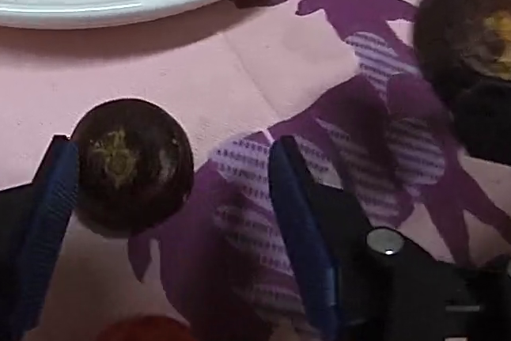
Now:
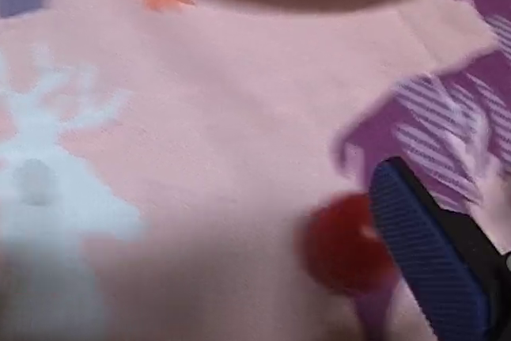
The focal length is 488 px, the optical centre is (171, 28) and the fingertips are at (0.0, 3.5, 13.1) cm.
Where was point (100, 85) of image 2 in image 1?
out of view
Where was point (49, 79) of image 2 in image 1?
out of view
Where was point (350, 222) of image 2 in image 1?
out of view
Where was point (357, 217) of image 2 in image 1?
[159, 339]
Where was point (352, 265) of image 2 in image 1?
out of view
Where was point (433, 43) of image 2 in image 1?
[269, 83]
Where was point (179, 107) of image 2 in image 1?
out of view
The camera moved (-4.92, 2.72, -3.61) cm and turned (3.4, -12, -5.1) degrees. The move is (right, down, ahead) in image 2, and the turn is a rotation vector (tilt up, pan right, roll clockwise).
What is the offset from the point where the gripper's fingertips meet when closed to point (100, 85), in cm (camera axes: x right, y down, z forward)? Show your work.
Match in image 1: out of view, so can't triangulate
Depth ≈ 17.6 cm
Right of the camera = (x - centre x) · depth / focal length = (100 - 171) · 17.6 / 488 = -2.6 cm
Down from the camera = (y - centre y) · depth / focal length = (85 - 28) · 17.6 / 488 = 2.1 cm
Offset = (right, down, depth) - fingertips = (-2.6, 2.1, 17.6) - (0.0, 3.5, 13.1) = (-2.6, -1.4, 4.5) cm
Would the fingertips close on that exact spot? no
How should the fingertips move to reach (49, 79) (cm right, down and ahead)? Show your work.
Match in image 1: out of view, so can't triangulate
Depth ≈ 17.7 cm
Right of the camera ≈ -4.6 cm
Down from the camera ≈ 1.9 cm
Offset = (right, down, depth) - fingertips = (-4.6, 1.9, 17.7) - (0.0, 3.5, 13.1) = (-4.6, -1.6, 4.6) cm
Would the fingertips close on that exact spot? no
